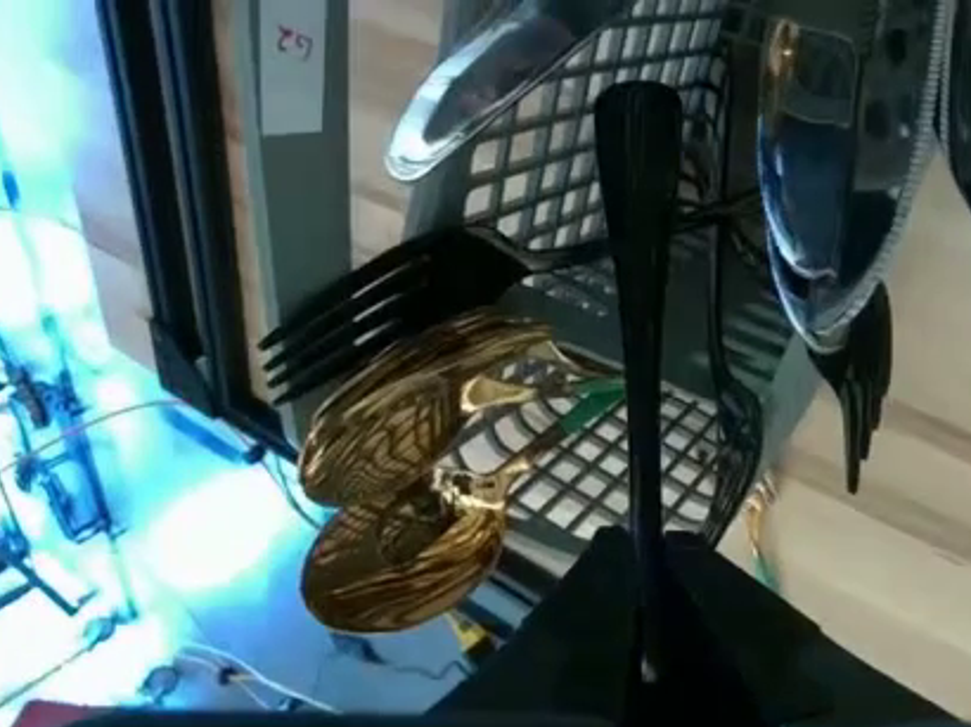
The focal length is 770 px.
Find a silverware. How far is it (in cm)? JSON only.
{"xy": [472, 86], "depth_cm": 13.6}
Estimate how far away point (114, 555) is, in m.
3.042
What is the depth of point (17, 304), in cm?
247.8
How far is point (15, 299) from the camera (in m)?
2.471
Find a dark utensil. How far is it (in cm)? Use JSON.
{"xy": [446, 273], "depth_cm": 19.1}
